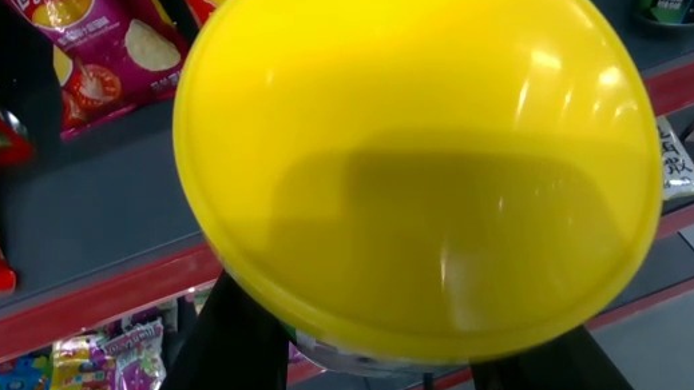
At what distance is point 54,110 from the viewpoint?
0.457 metres

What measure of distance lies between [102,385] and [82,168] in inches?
17.61

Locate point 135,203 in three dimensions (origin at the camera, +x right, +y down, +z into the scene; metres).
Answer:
(-0.181, 0.008, 0.367)

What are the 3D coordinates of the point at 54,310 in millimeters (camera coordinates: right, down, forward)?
(-232, 91, 333)

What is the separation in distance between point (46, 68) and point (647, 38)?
0.606m

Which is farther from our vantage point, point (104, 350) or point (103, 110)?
point (104, 350)

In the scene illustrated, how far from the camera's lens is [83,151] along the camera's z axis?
41.6cm

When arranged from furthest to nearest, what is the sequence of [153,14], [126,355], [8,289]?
[126,355]
[153,14]
[8,289]

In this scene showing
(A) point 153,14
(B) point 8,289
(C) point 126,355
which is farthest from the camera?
(C) point 126,355

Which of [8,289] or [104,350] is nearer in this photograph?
[8,289]

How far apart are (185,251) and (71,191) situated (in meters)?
0.146

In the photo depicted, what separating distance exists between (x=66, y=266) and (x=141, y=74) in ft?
0.613

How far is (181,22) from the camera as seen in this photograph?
442 millimetres

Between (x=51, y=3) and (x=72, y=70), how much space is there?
59 millimetres

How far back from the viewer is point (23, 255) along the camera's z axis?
1.166 ft

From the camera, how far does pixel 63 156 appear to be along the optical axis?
0.417 metres

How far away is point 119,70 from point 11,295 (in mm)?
215

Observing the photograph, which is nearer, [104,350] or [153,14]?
[153,14]

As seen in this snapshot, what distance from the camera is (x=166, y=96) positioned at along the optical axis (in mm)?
436

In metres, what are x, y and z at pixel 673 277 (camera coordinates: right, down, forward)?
(0.786, 0.199, 1.056)

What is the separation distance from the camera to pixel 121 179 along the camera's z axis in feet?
1.267

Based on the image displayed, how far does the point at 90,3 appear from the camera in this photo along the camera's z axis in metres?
0.373

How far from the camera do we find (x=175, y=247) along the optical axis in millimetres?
335
